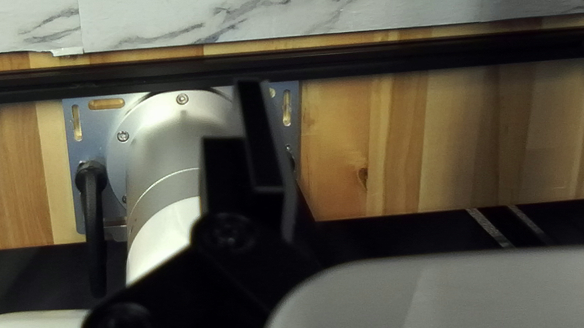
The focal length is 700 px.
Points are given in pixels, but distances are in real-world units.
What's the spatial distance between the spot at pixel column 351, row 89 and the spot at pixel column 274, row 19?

8.9 cm

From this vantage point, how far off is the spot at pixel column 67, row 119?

53.2 cm

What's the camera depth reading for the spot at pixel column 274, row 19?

53.3 cm

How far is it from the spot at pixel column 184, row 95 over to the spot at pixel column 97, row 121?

7.4 cm

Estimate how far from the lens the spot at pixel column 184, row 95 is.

52.5 cm

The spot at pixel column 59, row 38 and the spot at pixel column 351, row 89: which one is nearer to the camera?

The spot at pixel column 59, row 38

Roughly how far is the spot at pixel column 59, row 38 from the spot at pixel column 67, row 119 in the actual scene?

6.7 cm

